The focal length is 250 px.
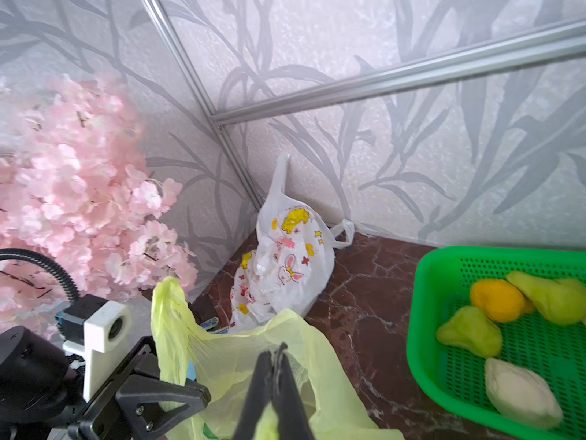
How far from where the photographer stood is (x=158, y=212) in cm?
38.4

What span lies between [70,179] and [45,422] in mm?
270

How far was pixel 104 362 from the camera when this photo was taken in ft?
0.72

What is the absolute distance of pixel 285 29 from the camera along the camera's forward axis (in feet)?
1.70

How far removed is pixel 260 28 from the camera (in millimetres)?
542

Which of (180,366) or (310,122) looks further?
(310,122)

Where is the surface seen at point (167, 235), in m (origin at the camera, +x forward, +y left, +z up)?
(0.404, 0.216, -0.024)

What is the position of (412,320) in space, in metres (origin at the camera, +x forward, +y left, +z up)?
(0.432, -0.197, -0.157)

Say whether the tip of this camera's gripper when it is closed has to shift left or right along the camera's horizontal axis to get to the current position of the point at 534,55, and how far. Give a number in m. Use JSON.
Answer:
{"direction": "right", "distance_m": 0.303}

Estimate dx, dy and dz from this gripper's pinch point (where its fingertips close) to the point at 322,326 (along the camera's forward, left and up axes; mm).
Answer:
(486, -75, -180)

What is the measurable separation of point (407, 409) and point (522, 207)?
15.70 inches

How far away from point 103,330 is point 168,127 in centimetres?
67.6

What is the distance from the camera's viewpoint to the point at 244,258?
70.8 centimetres

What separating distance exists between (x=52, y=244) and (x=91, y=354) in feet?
0.91

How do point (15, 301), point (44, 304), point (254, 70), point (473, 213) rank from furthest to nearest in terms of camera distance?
point (254, 70), point (473, 213), point (44, 304), point (15, 301)

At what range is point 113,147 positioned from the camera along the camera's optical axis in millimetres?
356

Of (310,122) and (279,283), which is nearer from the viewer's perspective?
(279,283)

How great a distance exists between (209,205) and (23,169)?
561mm

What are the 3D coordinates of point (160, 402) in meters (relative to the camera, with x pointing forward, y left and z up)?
(0.236, 0.134, -0.171)

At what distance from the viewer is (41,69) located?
1.655ft

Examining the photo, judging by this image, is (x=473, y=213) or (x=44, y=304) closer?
(x=44, y=304)

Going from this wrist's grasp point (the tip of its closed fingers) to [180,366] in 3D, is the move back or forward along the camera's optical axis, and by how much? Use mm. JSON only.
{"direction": "forward", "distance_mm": 130}

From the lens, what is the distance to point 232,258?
883 mm

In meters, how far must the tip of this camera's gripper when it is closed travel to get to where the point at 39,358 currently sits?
0.28

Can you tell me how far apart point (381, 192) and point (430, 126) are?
0.19 meters

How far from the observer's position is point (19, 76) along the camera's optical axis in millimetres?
480

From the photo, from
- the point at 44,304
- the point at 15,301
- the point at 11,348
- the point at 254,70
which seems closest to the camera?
the point at 11,348
